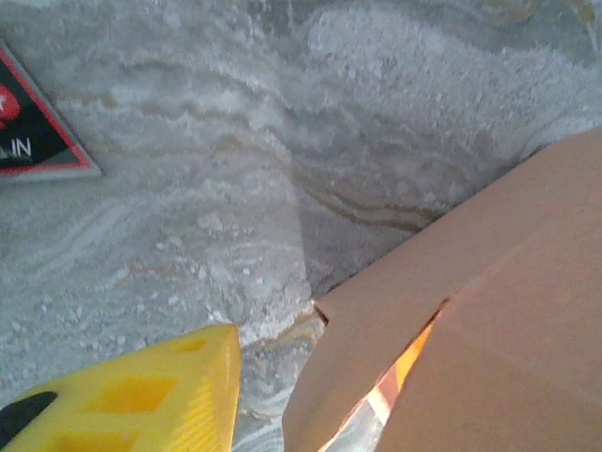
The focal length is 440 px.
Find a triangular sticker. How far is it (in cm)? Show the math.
Position in the image: (5, 135)
Endpoints: (14, 56), (22, 181)
Size in the image = √((22 − 14)² + (181 − 56)²) = 125 px
True size ≈ 4.7 cm
Depth = focal length × true size / size in the image = 440 × 4.7 / 125 = 16.5 cm
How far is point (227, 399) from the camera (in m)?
0.084
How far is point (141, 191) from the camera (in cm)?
18.0
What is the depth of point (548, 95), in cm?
23.4
